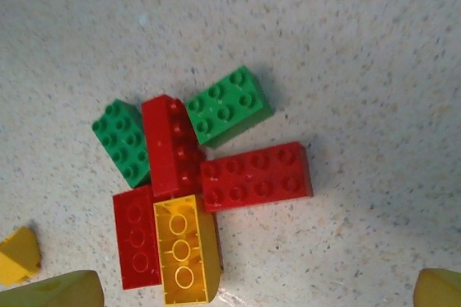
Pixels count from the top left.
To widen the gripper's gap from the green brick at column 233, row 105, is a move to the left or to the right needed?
Right
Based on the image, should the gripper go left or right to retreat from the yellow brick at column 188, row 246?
Right
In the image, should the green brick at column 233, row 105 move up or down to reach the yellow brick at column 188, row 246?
Down
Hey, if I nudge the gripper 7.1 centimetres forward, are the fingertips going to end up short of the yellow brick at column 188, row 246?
Yes
